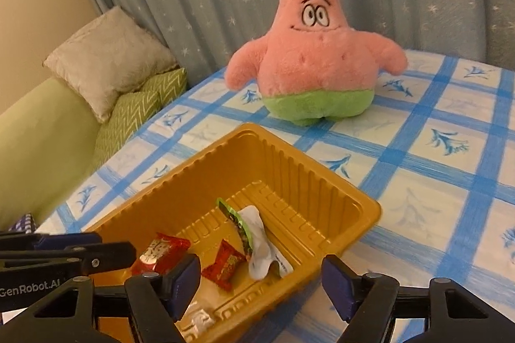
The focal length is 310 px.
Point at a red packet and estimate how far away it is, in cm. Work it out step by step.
Location: (224, 264)
Opposite edges: (214, 283), (236, 250)
Apparent span = sqrt((236 - 214)^2 + (283 - 250)^2) = 40 px
Actual span: about 3.9 cm
Distance = focal length * actual span / apparent span = 310 * 3.9 / 40 = 30.2 cm
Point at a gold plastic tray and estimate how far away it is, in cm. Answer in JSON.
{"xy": [303, 181], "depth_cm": 31.1}
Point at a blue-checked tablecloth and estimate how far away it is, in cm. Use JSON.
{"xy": [471, 168], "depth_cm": 30.3}
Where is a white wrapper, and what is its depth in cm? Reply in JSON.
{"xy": [261, 248], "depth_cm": 29.3}
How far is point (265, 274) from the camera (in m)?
0.270
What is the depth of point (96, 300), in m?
0.079
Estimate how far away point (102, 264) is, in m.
0.178
